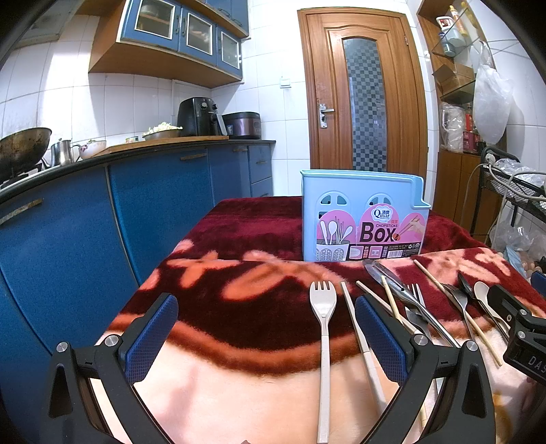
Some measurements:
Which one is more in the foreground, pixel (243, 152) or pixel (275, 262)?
Pixel (275, 262)
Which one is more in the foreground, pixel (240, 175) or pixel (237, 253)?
Pixel (237, 253)
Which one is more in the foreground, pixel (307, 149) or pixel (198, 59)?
Pixel (198, 59)
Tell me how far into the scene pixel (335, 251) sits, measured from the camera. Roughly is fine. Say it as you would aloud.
Ten inches
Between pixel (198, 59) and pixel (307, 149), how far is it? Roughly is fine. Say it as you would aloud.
Thirty-eight inches
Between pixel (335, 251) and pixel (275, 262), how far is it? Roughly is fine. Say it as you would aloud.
Three inches
